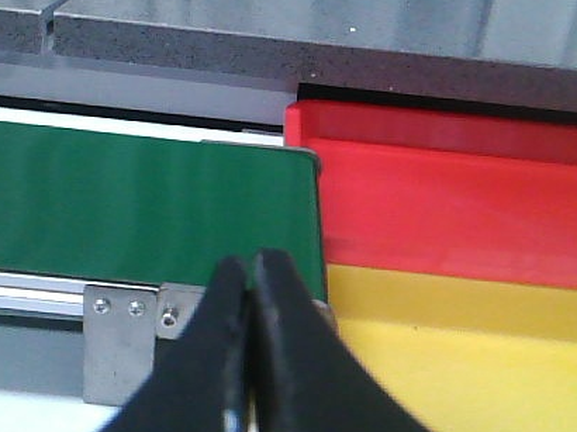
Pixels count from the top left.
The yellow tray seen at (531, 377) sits 37.3cm from the camera.
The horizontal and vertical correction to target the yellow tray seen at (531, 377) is 14.6cm right and 18.9cm down.
